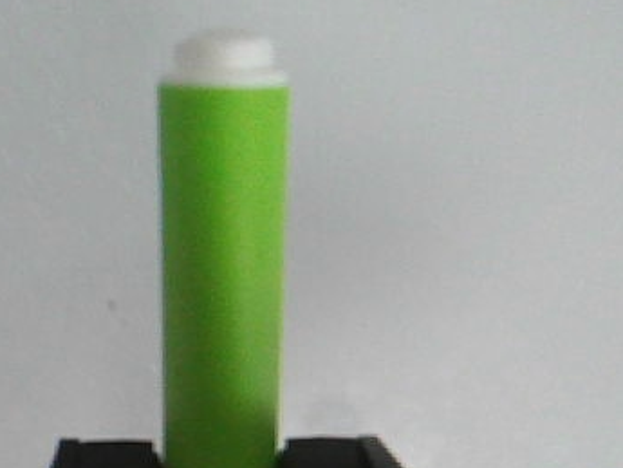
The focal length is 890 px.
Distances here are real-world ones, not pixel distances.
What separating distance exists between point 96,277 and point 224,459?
9.4 cm

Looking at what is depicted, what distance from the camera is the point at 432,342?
0.638ft

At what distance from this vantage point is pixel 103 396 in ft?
0.608

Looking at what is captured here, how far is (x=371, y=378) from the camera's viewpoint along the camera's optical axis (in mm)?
193

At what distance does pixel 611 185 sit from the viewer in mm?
198

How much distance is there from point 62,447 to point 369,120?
0.109 meters

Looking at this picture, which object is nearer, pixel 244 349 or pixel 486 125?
pixel 244 349

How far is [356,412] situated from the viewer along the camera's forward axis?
0.193m

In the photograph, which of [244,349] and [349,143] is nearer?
[244,349]

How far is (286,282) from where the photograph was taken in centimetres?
19.0

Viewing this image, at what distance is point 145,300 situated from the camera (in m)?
0.186

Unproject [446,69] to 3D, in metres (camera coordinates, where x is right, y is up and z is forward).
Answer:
(0.028, 0.034, 0.193)

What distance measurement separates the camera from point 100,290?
7.27 inches

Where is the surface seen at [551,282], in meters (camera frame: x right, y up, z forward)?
(0.051, -0.011, 0.197)

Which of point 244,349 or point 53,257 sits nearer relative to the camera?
point 244,349

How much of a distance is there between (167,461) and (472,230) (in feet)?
0.356

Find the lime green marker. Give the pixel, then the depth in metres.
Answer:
(223, 346), 0.095 metres

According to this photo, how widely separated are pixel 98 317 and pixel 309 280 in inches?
1.80
